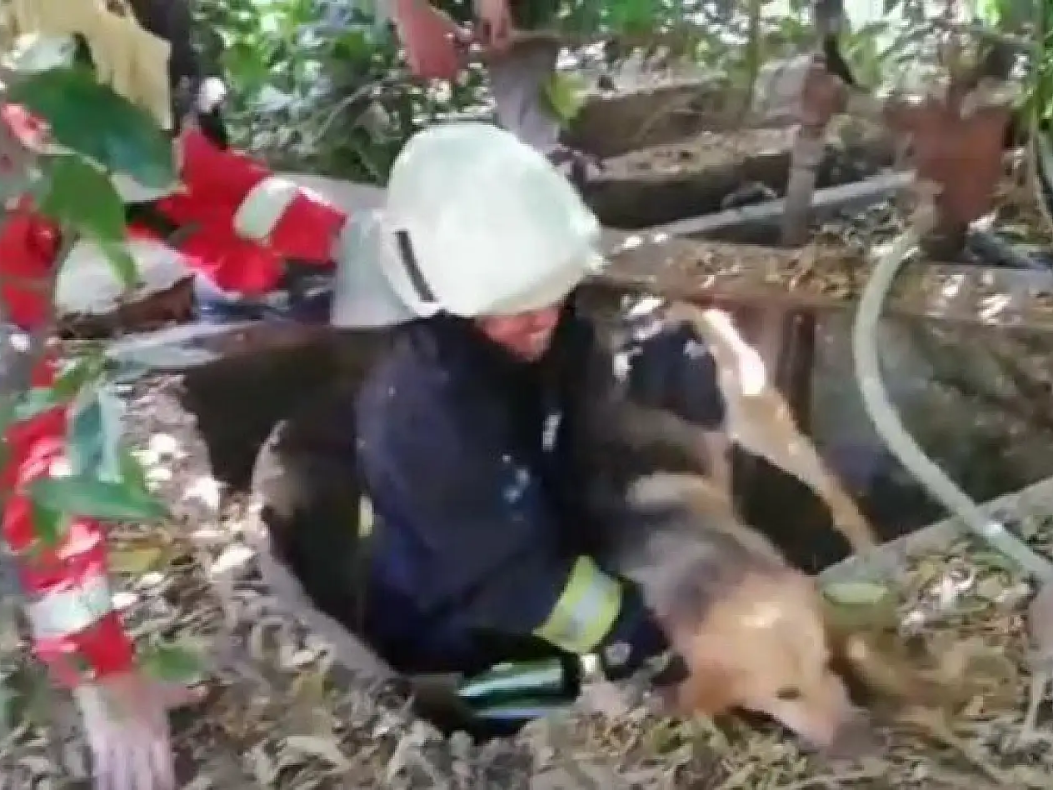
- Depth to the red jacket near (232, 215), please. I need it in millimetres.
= 4007
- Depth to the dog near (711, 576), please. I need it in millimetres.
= 3925
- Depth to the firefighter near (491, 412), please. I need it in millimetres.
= 3897
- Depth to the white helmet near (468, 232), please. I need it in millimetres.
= 3678
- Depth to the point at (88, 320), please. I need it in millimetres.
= 4557
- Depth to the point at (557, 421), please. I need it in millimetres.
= 4107
